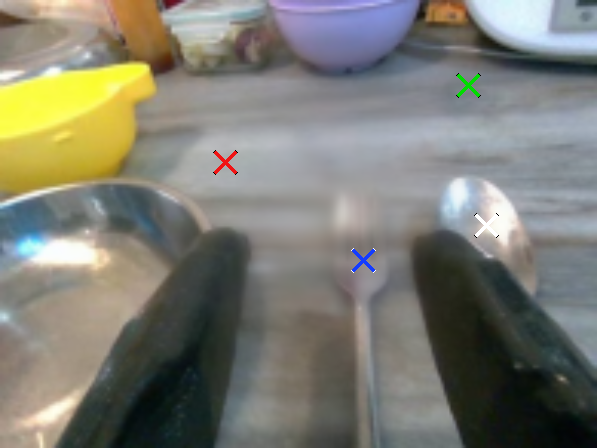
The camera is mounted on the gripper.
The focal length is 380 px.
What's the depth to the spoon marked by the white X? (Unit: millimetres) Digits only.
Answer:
162
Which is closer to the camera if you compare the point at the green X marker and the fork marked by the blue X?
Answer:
fork marked by the blue X
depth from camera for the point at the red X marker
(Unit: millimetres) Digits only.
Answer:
253
